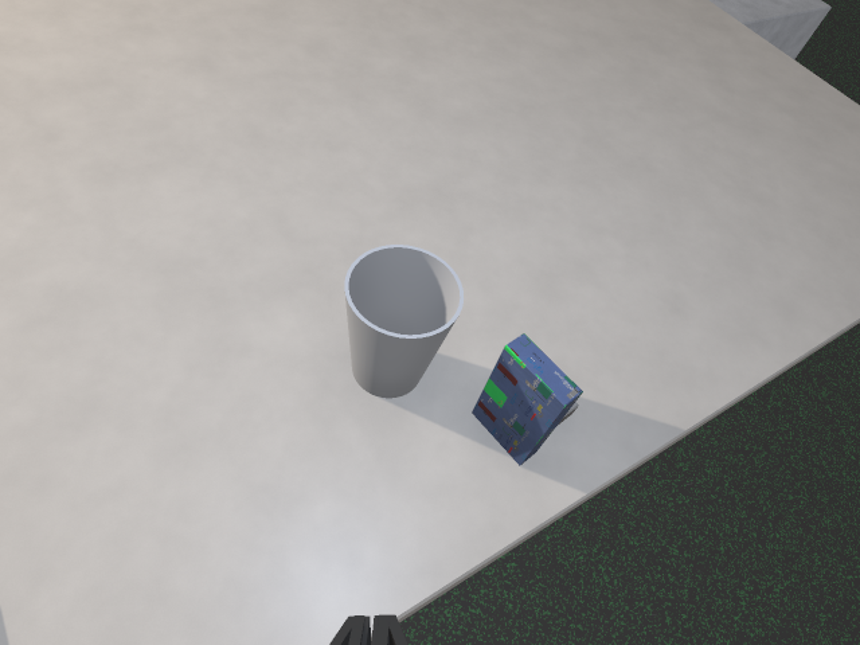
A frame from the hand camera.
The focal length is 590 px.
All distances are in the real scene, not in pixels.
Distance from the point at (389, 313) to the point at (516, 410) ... 14 centimeters
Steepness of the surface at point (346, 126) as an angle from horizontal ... 0°
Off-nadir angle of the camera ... 38°
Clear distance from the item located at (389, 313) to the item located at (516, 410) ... 4 centimeters
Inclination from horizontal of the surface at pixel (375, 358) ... 83°
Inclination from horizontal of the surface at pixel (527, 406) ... 90°
